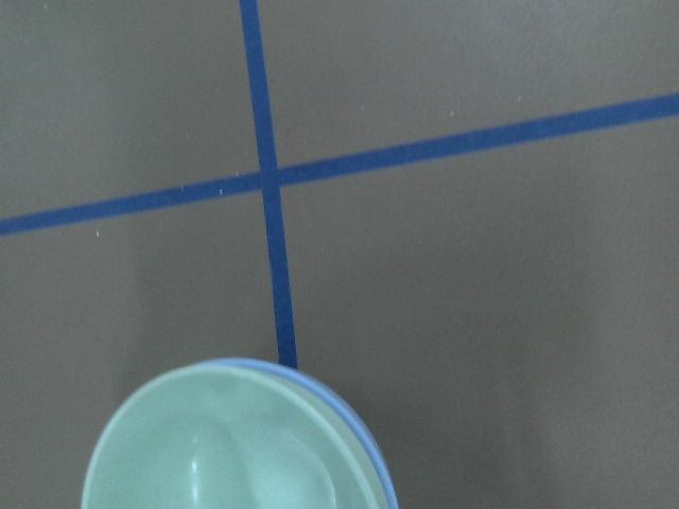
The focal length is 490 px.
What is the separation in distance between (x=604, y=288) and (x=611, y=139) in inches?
2.75

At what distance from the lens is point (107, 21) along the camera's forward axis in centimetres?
29.1

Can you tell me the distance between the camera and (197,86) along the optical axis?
0.276m

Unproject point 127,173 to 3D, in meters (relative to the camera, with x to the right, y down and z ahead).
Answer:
(-0.122, -0.046, 0.282)

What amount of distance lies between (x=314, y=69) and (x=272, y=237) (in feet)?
0.303

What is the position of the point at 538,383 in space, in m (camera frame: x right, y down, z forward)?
(0.093, 0.061, 0.228)

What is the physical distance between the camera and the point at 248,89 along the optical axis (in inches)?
10.58

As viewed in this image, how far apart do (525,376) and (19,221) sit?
299 mm

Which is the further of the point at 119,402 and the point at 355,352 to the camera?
the point at 119,402

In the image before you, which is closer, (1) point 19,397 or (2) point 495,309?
(2) point 495,309

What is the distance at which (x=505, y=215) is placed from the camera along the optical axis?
236mm

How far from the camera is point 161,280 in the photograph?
273 mm

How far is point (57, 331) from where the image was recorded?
11.22 inches

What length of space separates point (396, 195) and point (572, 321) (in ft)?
0.335

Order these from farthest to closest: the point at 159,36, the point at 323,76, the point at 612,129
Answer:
the point at 159,36 → the point at 323,76 → the point at 612,129

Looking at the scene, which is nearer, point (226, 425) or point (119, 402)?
point (226, 425)

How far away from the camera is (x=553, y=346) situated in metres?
0.228

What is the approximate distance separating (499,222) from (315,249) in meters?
0.092

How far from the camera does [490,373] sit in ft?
0.763

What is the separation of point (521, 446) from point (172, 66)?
272 mm

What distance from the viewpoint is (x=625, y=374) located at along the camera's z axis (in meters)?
0.220

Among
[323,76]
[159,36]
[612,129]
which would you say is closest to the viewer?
[612,129]

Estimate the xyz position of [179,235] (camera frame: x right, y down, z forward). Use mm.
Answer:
(-89, -9, 272)
